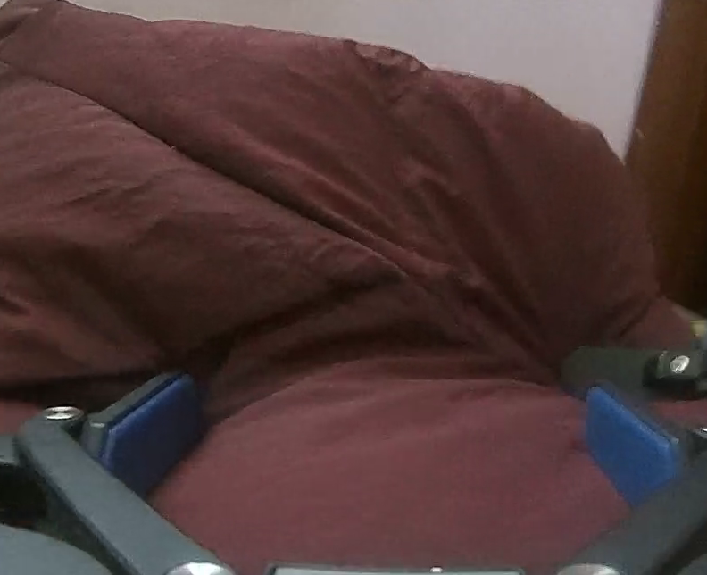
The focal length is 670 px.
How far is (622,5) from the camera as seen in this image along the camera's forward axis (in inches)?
30.13

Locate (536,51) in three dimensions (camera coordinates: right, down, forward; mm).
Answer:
(211, -274, 718)

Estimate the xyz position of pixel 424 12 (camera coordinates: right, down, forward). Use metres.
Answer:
(0.068, -0.273, 0.618)

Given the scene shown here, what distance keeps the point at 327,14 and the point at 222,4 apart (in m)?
0.103

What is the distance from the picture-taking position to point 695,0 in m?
0.838

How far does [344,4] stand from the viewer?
573 mm

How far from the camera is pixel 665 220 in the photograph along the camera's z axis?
1.030 meters

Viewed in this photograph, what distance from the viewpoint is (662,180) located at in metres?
0.975

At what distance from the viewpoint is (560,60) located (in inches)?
29.40

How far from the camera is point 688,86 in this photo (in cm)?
91.4

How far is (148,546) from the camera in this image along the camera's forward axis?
0.069m

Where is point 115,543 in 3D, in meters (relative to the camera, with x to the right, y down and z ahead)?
(-0.028, 0.030, 0.069)

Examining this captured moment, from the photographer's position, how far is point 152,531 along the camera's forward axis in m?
0.073
